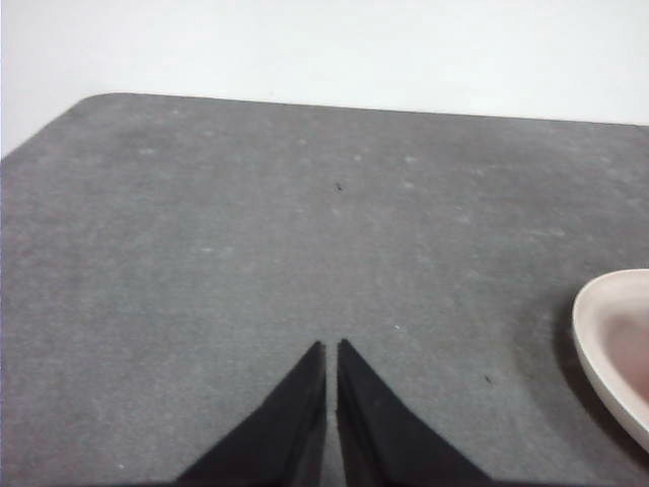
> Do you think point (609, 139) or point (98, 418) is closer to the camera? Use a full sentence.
Depth-wise, of point (609, 139) and point (98, 418), the nearer is point (98, 418).
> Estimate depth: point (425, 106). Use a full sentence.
Relative to the camera, point (425, 106) sits at a depth of 72.9 centimeters.
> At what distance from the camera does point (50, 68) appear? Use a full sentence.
Point (50, 68) appears at a camera distance of 66.3 centimeters.
